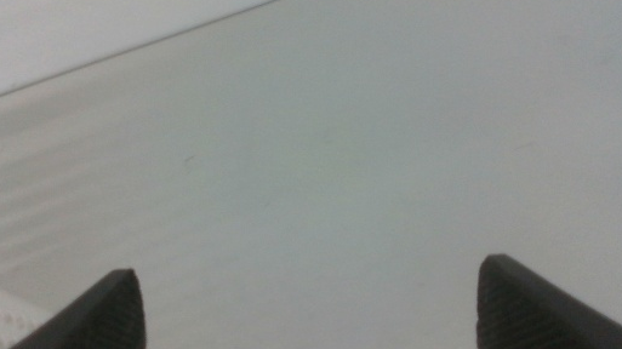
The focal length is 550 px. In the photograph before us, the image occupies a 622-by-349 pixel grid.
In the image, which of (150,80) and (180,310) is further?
(150,80)

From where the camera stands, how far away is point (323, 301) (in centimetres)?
40.7

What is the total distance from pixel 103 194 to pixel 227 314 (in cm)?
14.3

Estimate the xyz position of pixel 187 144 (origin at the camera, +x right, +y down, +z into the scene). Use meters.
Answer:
(-0.103, -0.025, 0.457)

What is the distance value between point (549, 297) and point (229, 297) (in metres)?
0.338

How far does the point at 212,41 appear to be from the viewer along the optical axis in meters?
0.491

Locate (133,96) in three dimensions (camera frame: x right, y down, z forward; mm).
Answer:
(-154, -68, 476)

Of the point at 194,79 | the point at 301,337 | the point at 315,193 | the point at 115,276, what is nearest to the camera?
the point at 115,276

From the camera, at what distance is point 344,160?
17.56 inches

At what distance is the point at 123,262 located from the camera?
1.391ft

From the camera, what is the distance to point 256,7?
500 millimetres

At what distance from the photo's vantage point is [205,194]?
44.1cm

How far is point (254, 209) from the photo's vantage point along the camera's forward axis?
43.5 centimetres

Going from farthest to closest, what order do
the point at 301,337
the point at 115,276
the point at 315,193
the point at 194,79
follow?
the point at 194,79 → the point at 315,193 → the point at 301,337 → the point at 115,276

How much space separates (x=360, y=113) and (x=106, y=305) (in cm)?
37.9

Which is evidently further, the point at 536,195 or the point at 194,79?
the point at 194,79

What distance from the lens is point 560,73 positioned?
0.466 meters

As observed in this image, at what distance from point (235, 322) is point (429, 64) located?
26.7 cm

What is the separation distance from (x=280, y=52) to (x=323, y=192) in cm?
13.6

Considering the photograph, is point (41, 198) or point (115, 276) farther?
point (41, 198)

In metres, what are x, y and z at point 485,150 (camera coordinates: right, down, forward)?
(0.140, -0.019, 0.444)

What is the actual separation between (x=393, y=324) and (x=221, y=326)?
0.125 metres

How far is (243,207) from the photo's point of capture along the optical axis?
1.429ft
